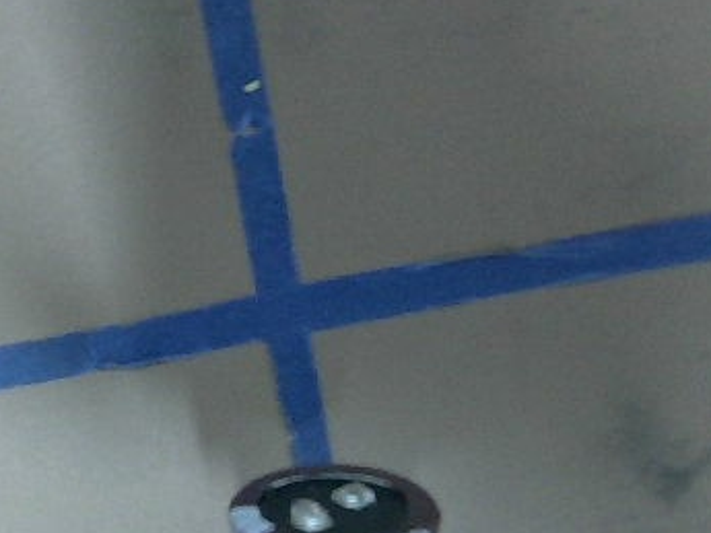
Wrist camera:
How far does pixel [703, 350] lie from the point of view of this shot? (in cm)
In this image, the depth of pixel [703, 350] is roughly 22 cm.

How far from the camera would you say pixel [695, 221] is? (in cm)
The distance between the lens and pixel [695, 221] is 21 cm.

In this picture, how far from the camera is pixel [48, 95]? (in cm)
The distance from the camera to pixel [48, 95] is 19 cm.

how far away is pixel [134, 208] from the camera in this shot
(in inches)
Along the camera's viewing axis, pixel [134, 208] is 8 in out.

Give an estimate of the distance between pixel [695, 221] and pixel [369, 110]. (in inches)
The actual distance between pixel [695, 221] and pixel [369, 110] is close to 3 in.

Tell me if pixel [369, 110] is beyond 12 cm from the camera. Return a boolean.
True

